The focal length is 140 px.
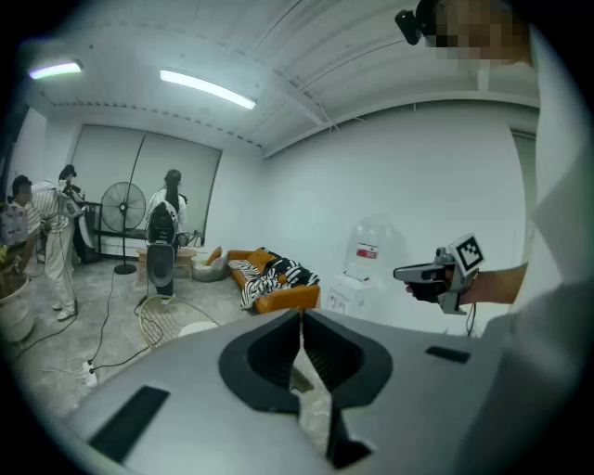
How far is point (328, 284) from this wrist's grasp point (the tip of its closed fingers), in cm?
163.0

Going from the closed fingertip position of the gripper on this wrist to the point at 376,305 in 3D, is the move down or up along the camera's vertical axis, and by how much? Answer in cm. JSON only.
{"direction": "down", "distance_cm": 59.6}

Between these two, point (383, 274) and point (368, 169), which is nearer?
point (383, 274)

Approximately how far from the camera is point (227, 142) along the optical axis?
8.495 ft

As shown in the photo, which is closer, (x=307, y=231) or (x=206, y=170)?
(x=307, y=231)

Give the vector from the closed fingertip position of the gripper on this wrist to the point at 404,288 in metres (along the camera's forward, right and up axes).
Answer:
(0.886, 0.887, -0.381)

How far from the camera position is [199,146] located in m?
2.394

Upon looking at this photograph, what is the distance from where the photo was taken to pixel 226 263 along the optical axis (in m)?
2.373

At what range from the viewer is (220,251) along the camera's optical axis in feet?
7.931

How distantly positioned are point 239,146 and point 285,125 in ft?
4.349

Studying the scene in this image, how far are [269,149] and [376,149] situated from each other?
2.595 m

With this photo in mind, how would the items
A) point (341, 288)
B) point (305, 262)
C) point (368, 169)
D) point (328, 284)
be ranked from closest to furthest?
1. point (341, 288)
2. point (368, 169)
3. point (328, 284)
4. point (305, 262)

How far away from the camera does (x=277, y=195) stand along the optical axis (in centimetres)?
264.3

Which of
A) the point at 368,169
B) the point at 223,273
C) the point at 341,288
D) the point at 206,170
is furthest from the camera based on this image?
the point at 206,170

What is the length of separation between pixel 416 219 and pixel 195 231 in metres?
3.764

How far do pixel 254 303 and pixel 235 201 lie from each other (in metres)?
2.364

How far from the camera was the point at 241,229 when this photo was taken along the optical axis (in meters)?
3.154

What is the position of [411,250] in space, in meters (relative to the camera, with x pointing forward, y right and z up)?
(1.005, 0.955, -0.117)

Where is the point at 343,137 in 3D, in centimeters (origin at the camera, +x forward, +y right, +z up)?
(159.6, 59.6, 133.0)

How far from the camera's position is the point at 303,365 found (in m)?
1.030

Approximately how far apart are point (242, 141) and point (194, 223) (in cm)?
217.3

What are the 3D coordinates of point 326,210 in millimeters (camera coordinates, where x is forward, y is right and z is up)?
(1743, 344, 345)

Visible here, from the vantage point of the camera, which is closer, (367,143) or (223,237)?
(367,143)

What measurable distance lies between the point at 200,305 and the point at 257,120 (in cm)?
305.8

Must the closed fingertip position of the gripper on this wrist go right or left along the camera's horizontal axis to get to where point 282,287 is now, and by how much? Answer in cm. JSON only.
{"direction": "left", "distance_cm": 21.7}

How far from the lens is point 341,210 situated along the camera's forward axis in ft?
5.191

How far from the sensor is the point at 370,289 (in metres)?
1.043
